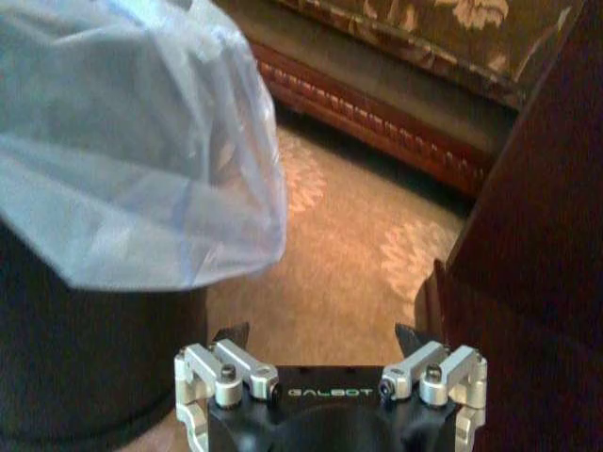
### How far back from the lens is the trash bin near column 94, row 367? Don't guess: give "skip" if it isn't shown.
22.9 cm

### Estimate the true distance between pixel column 70, row 290 and pixel column 502, row 378.
44.3 cm

